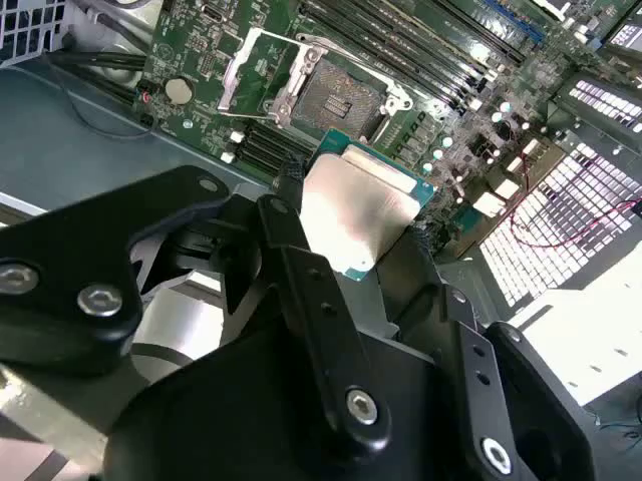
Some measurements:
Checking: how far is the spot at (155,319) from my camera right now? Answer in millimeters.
The spot at (155,319) sits 394 mm from the camera.
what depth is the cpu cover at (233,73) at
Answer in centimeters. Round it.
The camera sees the cpu cover at (233,73) at a depth of 25 cm.
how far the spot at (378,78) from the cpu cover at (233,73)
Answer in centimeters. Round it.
The distance of the spot at (378,78) from the cpu cover at (233,73) is about 11 cm.
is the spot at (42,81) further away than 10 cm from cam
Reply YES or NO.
YES
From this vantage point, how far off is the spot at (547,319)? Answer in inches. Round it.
The spot at (547,319) sits 10 in from the camera.
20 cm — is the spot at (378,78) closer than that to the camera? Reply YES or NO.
NO
